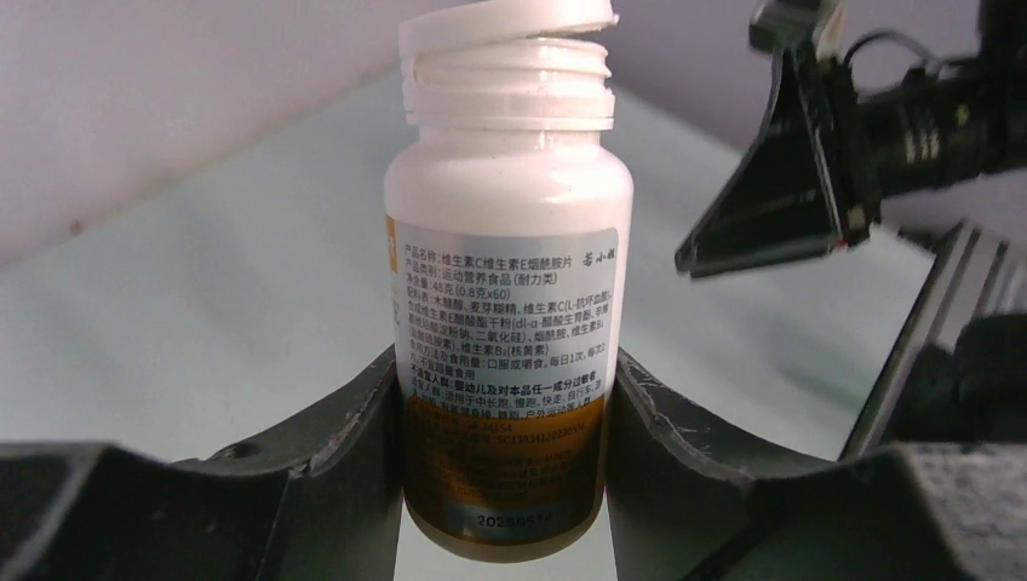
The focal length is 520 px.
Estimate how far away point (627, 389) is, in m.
0.109
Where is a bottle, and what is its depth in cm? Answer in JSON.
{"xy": [508, 187], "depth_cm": 8.7}
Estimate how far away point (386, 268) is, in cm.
53.4
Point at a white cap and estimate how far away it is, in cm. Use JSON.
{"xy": [508, 23], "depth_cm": 8.3}
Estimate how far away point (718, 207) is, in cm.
27.9
